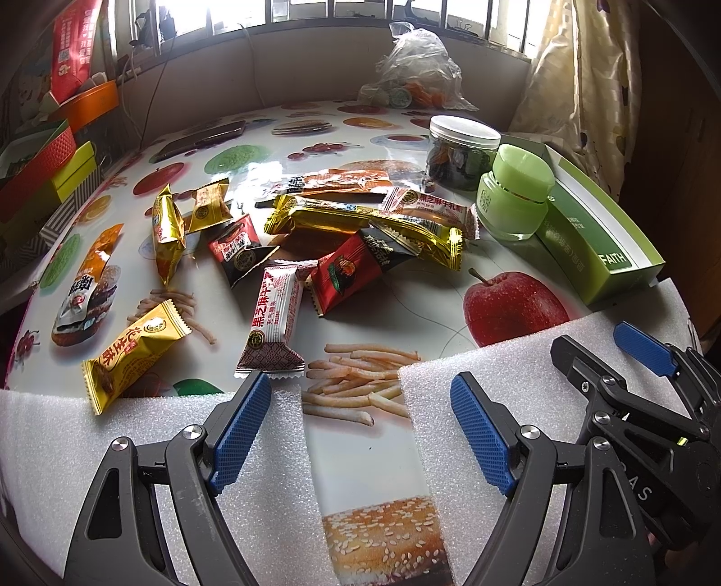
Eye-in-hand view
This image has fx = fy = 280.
**Question:** Let me know the depth of pixel (294,355). Measure in millimeters. Return JSON.
**Answer:** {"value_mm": 121}

**Question:** How far would I have to move to get from pixel (472,522) to pixel (294,355) in a straight line, in millimeters? Return JSON.
**Answer:** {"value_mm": 110}

**Question:** is the camera less than 200 mm away from pixel (520,145)
Return JSON.
**Answer:** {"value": false}

**Question:** Distance to pixel (447,152) exceeds distance to pixel (480,479) by how much, in millimeters? Return JSON.
**Answer:** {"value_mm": 125}

**Question:** Can you tell how far pixel (360,155) is from the camera, in millimeters? Return JSON.
**Answer:** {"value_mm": 281}

